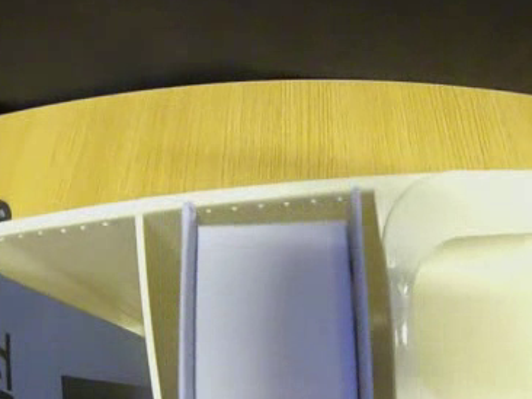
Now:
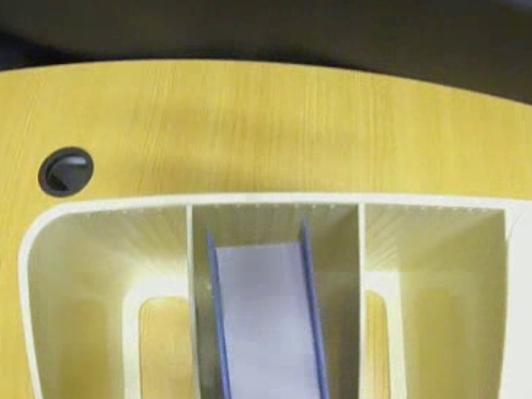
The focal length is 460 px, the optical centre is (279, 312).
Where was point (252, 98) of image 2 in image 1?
[172, 123]
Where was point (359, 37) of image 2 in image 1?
[270, 37]
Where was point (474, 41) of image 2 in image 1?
[402, 17]
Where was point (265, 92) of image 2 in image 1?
[186, 115]
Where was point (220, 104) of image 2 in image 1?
[139, 133]
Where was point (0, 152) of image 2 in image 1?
out of view
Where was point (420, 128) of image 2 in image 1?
[365, 131]
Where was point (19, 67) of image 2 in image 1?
out of view
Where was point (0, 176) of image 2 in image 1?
out of view
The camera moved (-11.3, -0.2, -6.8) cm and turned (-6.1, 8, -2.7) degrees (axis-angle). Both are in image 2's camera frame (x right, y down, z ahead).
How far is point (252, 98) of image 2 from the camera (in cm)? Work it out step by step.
Match in image 1: (172, 123)
Lens distortion: too large to triangulate
Estimated depth: about 41.6 cm
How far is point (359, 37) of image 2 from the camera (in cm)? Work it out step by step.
Match in image 1: (270, 37)
Lens distortion: too large to triangulate
Estimated depth: about 36.0 cm
